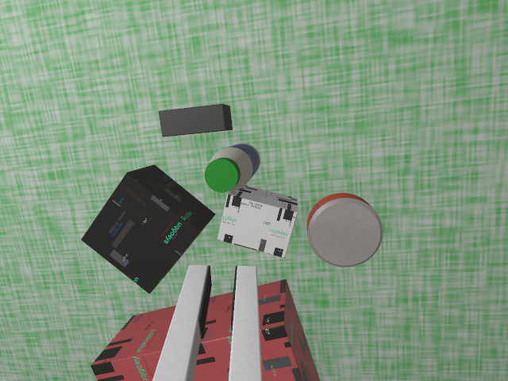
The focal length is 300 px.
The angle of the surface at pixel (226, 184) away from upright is 90°.
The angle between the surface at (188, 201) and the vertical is 0°.
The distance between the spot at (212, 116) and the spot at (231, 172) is 10.0 cm.
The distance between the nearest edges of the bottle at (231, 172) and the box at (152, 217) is 5.7 cm.
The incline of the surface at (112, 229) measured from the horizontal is 0°.
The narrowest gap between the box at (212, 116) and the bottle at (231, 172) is 1.8 cm.
